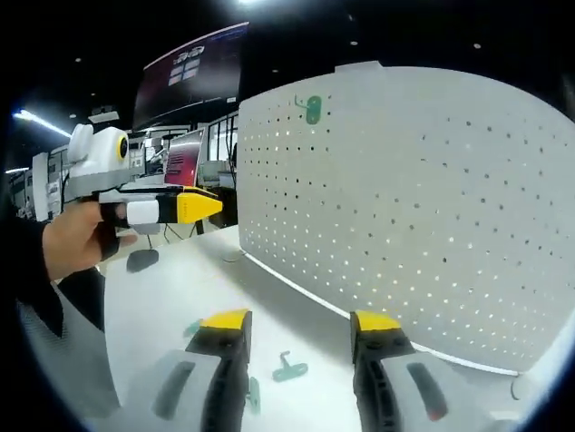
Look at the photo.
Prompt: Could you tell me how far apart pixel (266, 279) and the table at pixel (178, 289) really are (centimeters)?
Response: distance from pixel (266, 279) to the table at pixel (178, 289) is roughly 18.8 centimeters

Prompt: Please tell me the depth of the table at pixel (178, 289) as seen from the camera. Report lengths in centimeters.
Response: The table at pixel (178, 289) appears at a camera distance of 32.0 centimeters.

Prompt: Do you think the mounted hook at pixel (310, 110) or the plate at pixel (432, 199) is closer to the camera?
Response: For the mounted hook at pixel (310, 110) versus the plate at pixel (432, 199), closer to the camera is the plate.

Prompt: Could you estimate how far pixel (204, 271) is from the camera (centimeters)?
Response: From where the picture was taken, pixel (204, 271) is about 39.1 centimeters away.

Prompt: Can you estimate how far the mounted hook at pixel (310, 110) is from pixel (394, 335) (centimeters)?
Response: Going straight from pixel (394, 335) to the mounted hook at pixel (310, 110) covers 28.1 centimeters.

